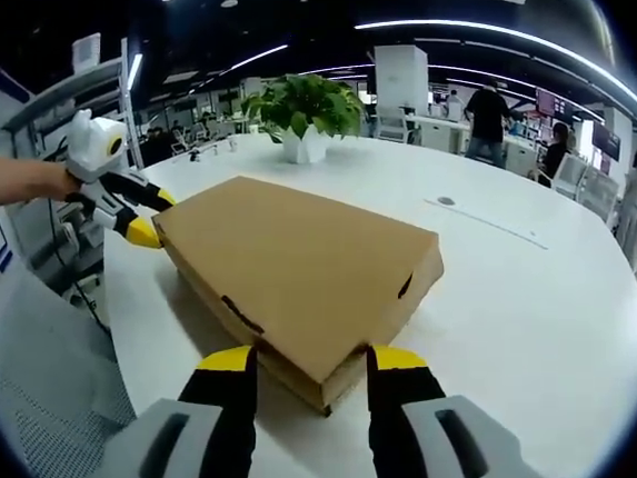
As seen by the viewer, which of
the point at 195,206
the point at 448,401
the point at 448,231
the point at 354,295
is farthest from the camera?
the point at 448,231

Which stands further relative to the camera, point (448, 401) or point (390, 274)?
point (390, 274)

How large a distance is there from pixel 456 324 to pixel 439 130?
10.178ft

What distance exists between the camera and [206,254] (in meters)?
0.170

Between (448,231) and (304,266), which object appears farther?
(448,231)

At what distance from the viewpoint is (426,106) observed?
180.24 inches

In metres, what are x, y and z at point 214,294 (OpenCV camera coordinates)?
(-0.069, 0.036, 0.140)

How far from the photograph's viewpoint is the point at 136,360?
0.559ft

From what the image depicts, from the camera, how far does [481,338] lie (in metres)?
0.182

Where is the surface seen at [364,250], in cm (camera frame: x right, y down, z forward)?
(3.1, 0.8, 15.7)

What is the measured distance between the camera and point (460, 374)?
0.512ft

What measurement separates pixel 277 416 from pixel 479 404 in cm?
17.2

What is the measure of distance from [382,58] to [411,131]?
305.9cm

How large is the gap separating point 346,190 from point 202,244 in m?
0.380

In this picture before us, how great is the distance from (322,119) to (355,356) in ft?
2.052

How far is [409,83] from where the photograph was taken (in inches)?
165.62

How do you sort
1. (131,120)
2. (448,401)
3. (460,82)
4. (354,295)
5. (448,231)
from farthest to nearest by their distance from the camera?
(460,82)
(131,120)
(448,231)
(354,295)
(448,401)

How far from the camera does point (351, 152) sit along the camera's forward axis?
82.4 centimetres

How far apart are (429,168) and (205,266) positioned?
705mm

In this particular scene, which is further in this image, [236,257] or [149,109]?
[149,109]

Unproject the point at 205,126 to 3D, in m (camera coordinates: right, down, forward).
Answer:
(-2.941, -2.999, 5.130)

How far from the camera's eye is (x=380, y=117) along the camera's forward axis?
3.025 meters

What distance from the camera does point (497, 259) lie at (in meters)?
0.280
